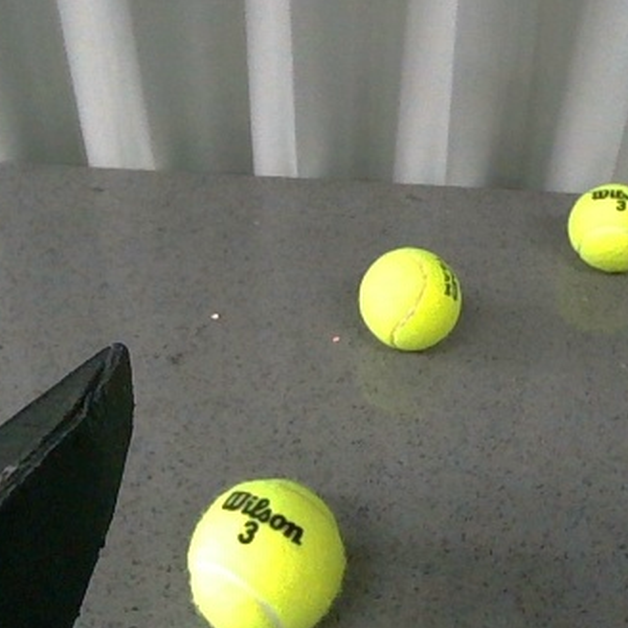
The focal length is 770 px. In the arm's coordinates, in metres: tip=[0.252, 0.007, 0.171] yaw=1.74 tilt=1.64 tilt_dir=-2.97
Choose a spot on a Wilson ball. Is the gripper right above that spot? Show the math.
Wilson ball: at (269, 561)
Going straight down, the gripper lands: below the image
Offset right in the image ≈ -0.044 m
Offset up in the image ≈ 0.135 m
Image right, in the arm's axes = (cos(yaw), sin(yaw)) = (cos(1.74), sin(1.74)) = (-0.168, 0.986)
Image up, in the arm's axes = (-sin(yaw), cos(yaw)) = (-0.986, -0.168)
Move = offset right · image right + offset up · image up = -0.044 · (-0.168, 0.986) + 0.135 · (-0.986, -0.168) = (-0.126, -0.066) m
Goal = tip + move = (0.252, 0.007) + (-0.126, -0.066) = (0.126, -0.059) m
Distance to move = √((-0.126)² + (-0.066)²) = 0.142 m
Lined up (within 0.02 m)? 0.142 ≥ 0.02, so no
